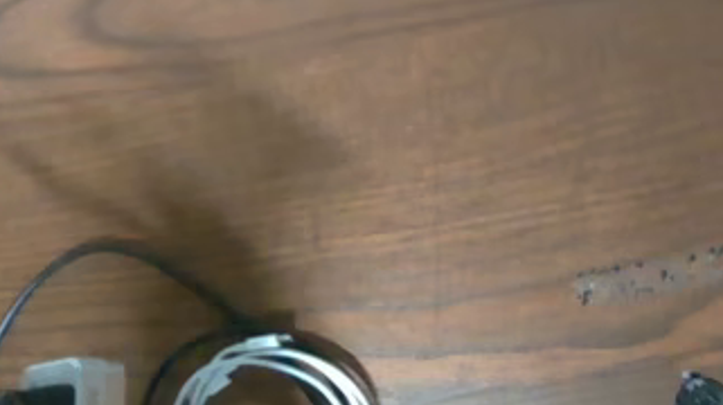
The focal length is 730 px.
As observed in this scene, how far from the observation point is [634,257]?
0.37 m

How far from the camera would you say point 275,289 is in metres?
0.40

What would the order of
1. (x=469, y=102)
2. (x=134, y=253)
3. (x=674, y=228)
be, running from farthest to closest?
(x=134, y=253)
(x=469, y=102)
(x=674, y=228)

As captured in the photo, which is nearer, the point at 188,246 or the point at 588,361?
the point at 588,361

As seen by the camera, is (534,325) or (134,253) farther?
(134,253)

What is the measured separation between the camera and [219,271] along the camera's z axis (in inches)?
16.05

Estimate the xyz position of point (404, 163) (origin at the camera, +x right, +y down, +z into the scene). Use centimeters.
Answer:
(2.3, -2.1, 39.3)

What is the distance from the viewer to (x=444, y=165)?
389 mm

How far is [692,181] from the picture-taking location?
1.196 feet

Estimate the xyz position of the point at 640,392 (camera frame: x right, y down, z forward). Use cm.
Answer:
(13.5, 9.3, 35.9)

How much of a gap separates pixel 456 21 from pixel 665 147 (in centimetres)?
12.5

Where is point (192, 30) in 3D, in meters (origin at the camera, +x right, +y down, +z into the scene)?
(-0.099, -0.101, 0.426)

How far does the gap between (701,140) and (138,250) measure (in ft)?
1.01

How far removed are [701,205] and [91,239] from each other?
0.33m

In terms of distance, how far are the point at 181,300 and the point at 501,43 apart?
0.23m

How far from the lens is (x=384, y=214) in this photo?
0.39 metres

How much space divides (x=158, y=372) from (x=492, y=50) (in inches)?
10.02

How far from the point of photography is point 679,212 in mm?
364

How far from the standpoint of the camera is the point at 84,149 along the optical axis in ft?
1.42

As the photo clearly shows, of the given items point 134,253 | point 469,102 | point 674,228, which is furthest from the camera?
point 134,253

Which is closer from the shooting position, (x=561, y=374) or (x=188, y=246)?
(x=561, y=374)

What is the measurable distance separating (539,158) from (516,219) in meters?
0.03

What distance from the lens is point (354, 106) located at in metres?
0.40
